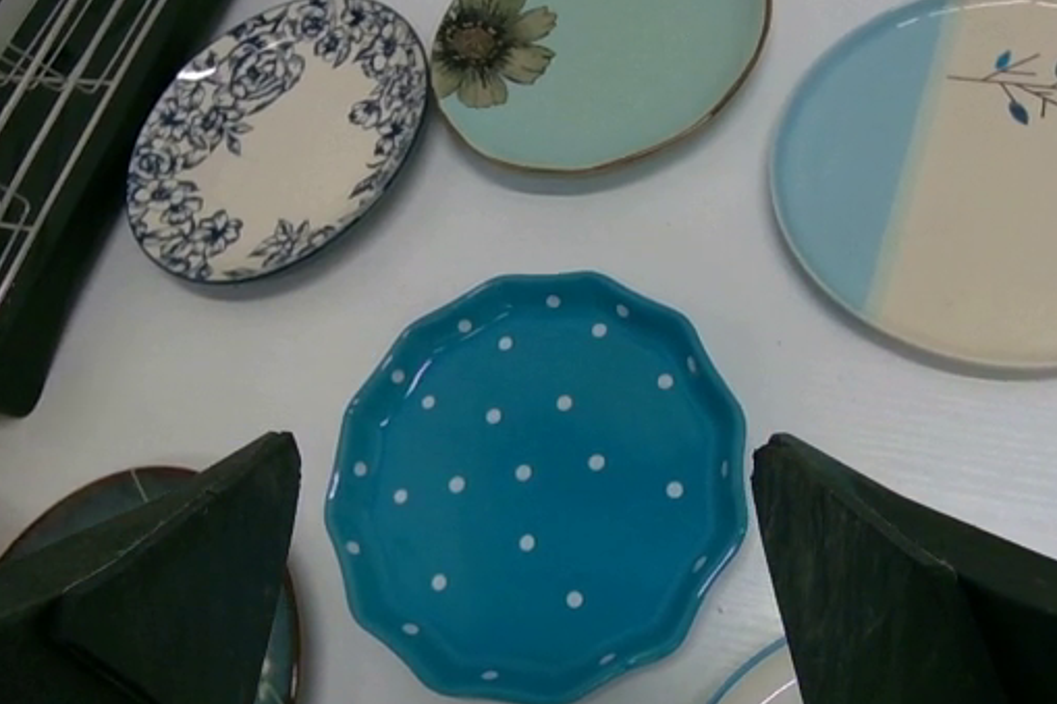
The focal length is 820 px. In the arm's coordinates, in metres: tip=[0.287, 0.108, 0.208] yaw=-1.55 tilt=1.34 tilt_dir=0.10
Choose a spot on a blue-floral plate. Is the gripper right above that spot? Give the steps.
Blue-floral plate: at (283, 131)
Going straight down, the gripper lands at: (693, 610)
Offset right in the picture ≈ -0.234 m
Offset up in the picture ≈ 0.309 m
Picture right, in the arm's axes = (cos(yaw), sin(yaw)) = (cos(-1.55), sin(-1.55)) = (0.021, -1.000)
Picture up, in the arm's axes = (-sin(yaw), cos(yaw)) = (1.000, 0.021)
Move = offset right × picture right + offset up × picture up = -0.234 × (0.021, -1.000) + 0.309 × (1.000, 0.021) = (0.304, 0.240) m
New position = tip + move = (0.287, 0.108) + (0.304, 0.240) = (0.591, 0.348) m
Distance to move = √(0.304² + 0.240²) = 0.387 m
Lined up (within 0.02 m)? 0.387 ≥ 0.02, so no
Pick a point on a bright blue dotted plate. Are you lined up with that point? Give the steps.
Bright blue dotted plate: at (536, 501)
Going straight down, the gripper lands at: (693, 610)
Offset right in the picture ≈ -0.068 m
Offset up in the picture ≈ 0.053 m
Picture right, in the arm's axes = (cos(yaw), sin(yaw)) = (cos(-1.55), sin(-1.55)) = (0.021, -1.000)
Picture up, in the arm's axes = (-sin(yaw), cos(yaw)) = (1.000, 0.021)
Move = offset right × picture right + offset up × picture up = -0.068 × (0.021, -1.000) + 0.053 × (1.000, 0.021) = (0.052, 0.069) m
New position = tip + move = (0.287, 0.108) + (0.052, 0.069) = (0.339, 0.177) m
Distance to move = √(0.052² + 0.069²) = 0.086 m
Lined up (within 0.02 m)? 0.086 ≥ 0.02, so no
